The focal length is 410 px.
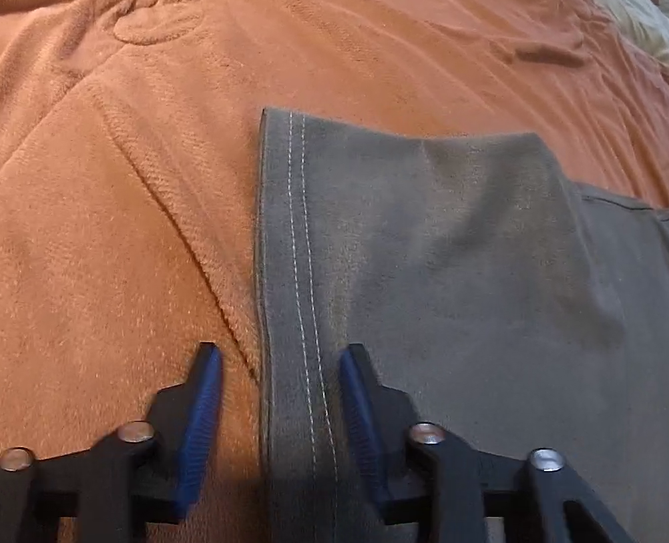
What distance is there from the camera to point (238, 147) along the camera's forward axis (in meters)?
0.15

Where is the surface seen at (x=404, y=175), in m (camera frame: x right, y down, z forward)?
(0.029, -0.038, 0.161)

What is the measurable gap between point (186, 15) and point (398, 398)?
209mm

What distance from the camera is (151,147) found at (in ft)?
0.43

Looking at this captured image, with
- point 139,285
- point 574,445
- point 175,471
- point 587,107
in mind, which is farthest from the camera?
point 587,107

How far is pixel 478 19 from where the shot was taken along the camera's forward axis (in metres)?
0.29

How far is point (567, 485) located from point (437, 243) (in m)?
0.10

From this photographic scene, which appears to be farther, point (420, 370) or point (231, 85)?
point (231, 85)

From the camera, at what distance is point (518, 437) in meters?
0.13

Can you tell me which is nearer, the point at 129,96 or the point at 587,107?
the point at 129,96

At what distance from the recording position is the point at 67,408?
0.09m

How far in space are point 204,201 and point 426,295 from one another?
3.23 inches

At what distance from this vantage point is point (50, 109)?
0.12 metres

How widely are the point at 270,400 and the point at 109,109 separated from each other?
0.12 meters

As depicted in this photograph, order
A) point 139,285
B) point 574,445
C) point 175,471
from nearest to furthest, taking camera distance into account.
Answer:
point 175,471 < point 139,285 < point 574,445

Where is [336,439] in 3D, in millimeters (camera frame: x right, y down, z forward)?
(2, 47, 107)

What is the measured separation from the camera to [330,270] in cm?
13.0

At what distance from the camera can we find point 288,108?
165 millimetres

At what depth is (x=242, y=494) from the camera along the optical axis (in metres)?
0.10

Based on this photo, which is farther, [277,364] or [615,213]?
[615,213]

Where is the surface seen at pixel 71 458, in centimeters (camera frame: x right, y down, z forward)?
(-5.0, 3.9, 6.3)

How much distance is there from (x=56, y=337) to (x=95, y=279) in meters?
0.02

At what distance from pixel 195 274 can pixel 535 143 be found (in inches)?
6.18
